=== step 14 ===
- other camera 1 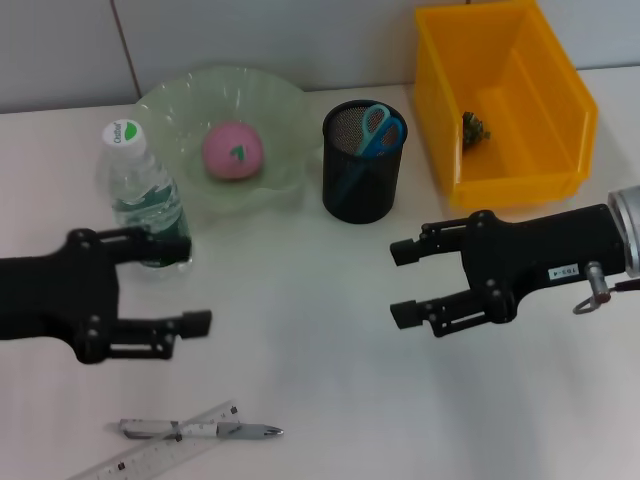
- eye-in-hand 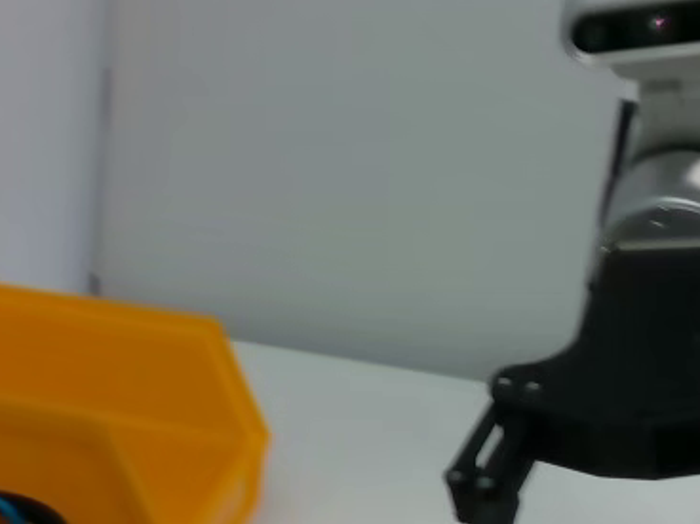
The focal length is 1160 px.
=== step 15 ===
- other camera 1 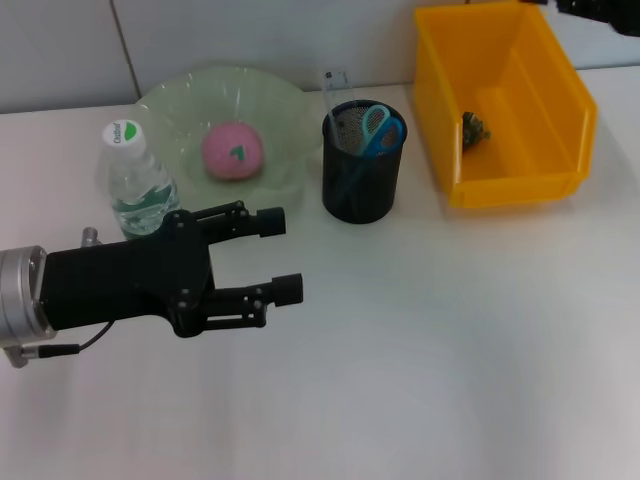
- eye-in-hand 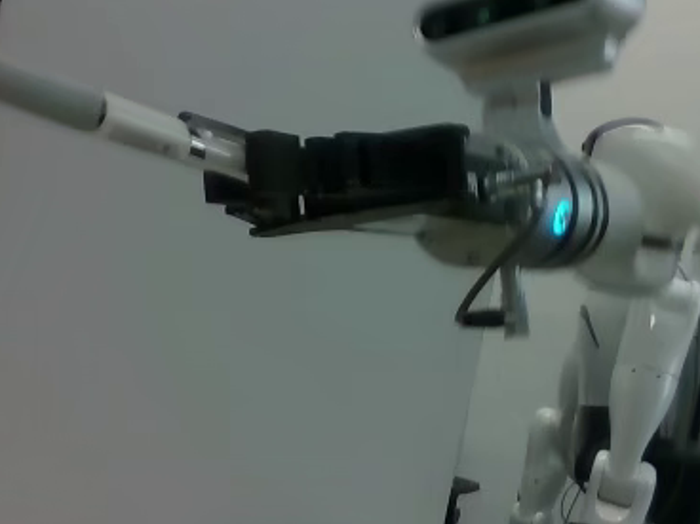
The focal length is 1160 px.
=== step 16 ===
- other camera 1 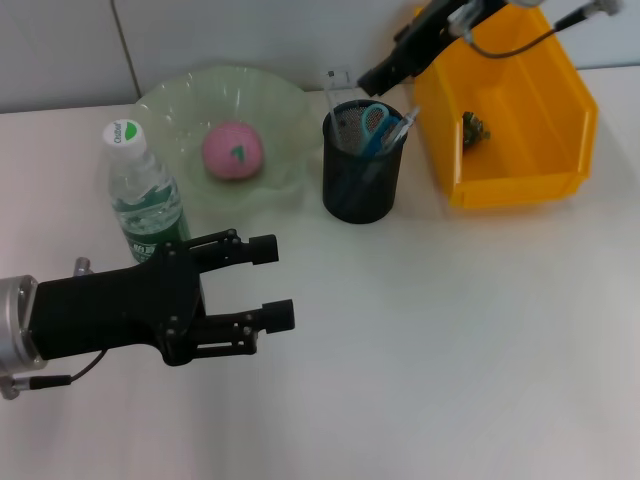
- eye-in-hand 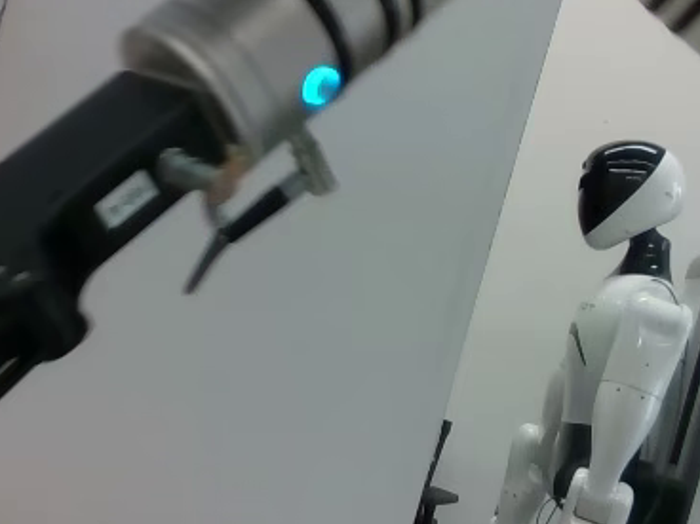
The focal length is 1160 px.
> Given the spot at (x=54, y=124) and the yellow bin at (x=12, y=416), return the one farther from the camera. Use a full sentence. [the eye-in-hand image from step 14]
Of the two, the spot at (x=54, y=124) and the yellow bin at (x=12, y=416), the farther is the spot at (x=54, y=124).
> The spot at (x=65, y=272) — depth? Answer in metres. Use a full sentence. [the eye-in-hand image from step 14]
The estimated depth of the spot at (x=65, y=272) from the camera is 0.910 m.
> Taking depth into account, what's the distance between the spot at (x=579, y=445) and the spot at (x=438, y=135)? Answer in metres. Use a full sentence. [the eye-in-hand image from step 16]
The Euclidean distance from the spot at (x=579, y=445) to the spot at (x=438, y=135) measures 1.262 m.
